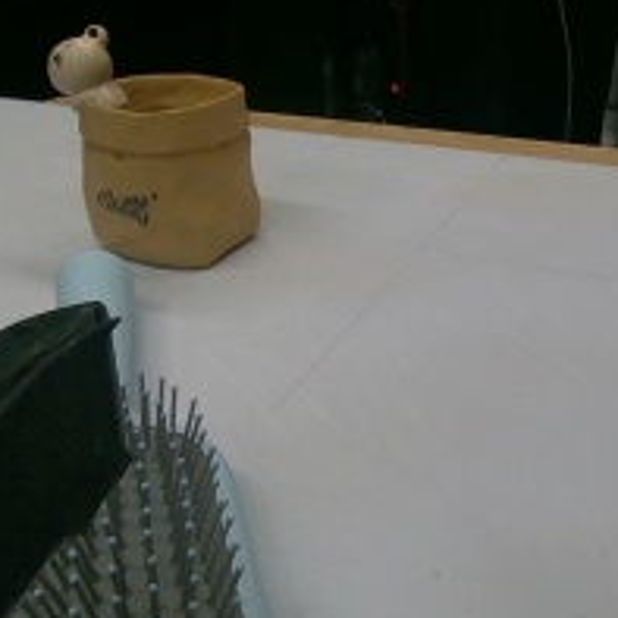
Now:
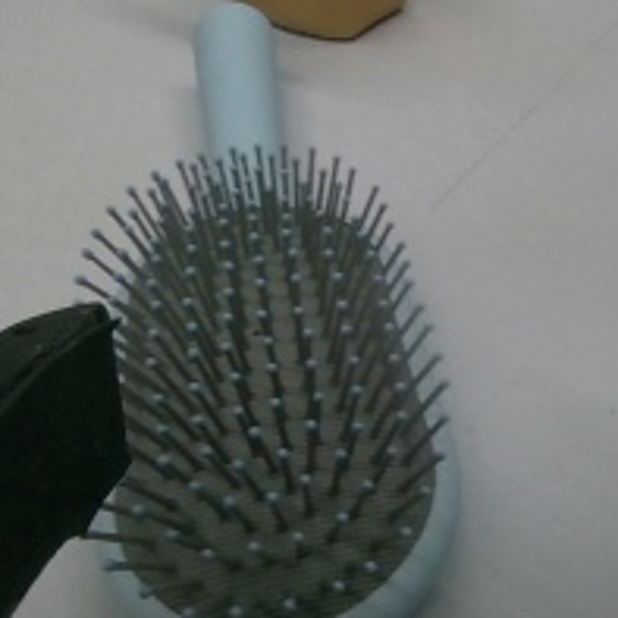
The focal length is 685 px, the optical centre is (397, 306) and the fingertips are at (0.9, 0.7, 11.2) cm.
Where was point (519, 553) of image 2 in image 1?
out of view
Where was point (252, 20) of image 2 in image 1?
[108, 263]
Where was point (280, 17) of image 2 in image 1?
[142, 254]
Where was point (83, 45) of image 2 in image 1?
out of view
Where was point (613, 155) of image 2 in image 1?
[440, 340]
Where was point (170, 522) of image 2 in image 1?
out of view
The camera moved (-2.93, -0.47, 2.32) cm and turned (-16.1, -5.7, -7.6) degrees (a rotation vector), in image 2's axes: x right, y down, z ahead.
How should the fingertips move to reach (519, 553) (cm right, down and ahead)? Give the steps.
In image 1: out of view, so can't triangulate
Depth by eye ≈ 13.9 cm
Right of the camera = (x - centre x) · depth / focal length = (519 - 397) · 13.9 / 685 = 2.5 cm
Down from the camera = (y - centre y) · depth / focal length = (553 - 306) · 13.9 / 685 = 5.0 cm
Offset = (right, down, depth) - fingertips = (2.5, 5.0, 13.9) - (0.9, 0.7, 11.2) = (1.6, 4.3, 2.7) cm
Would closing now pinch that exact spot? no
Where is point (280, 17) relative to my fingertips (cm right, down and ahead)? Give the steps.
In image 1: (142, 254)
Lens distortion: small
Without the rotation = (142, 254) rotated by (16.1, 5.7, 7.6) degrees = (225, 25)
Disparity in x = 225 - 280 = -55 px
Pixels from centre = 225 - 397 = -172 px
Depth = (focal length · move right - pixels from centre · move ahead) / disparity = (685 · (-2.93) - (-172) · 2.32) / (-55) = (-2007.05 - (-399.04)) / (-55) = -1608.01 / (-55) = 29.2 cm
Right of the camera = (x - centre x) · depth / focal length = (280 - 397) · 29.2 / 685 = -5.0 cm
Down from the camera = (y - centre y) · depth / focal length = (17 - 306) · 29.2 / 685 = -12.3 cm
Offset = (right, down, depth) - fingertips = (-5.0, -12.3, 29.2) - (0.9, 0.7, 11.2) = (-5.9, -13.0, 18.0) cm
Would closing now pinch that exact spot? no
